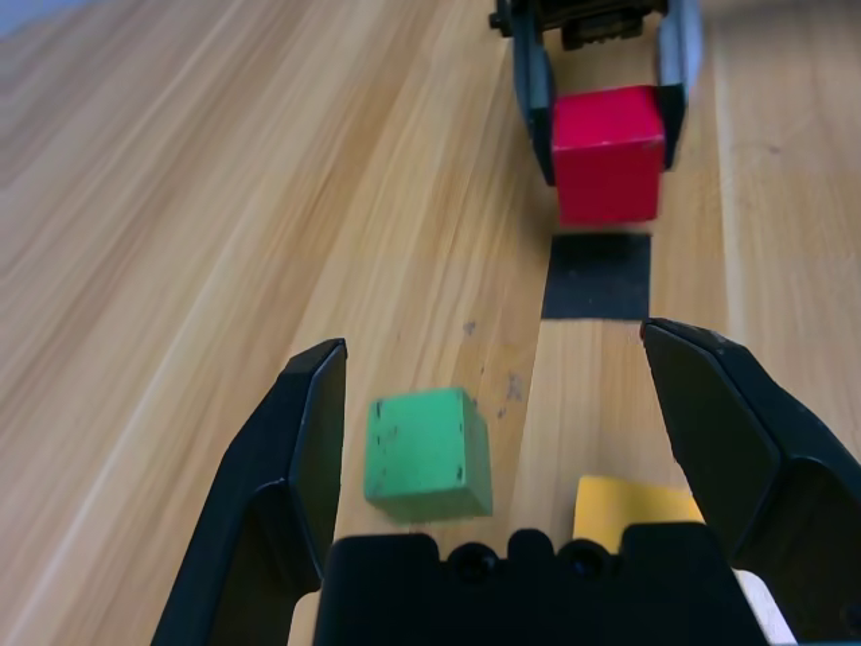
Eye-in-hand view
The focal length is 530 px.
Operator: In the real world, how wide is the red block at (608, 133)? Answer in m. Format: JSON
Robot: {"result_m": 0.04}
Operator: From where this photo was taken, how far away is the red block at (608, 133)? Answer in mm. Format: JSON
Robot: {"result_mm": 202}
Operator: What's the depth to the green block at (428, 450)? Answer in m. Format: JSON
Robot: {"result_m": 0.19}
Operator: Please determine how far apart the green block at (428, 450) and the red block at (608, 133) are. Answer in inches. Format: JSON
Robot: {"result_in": 5}
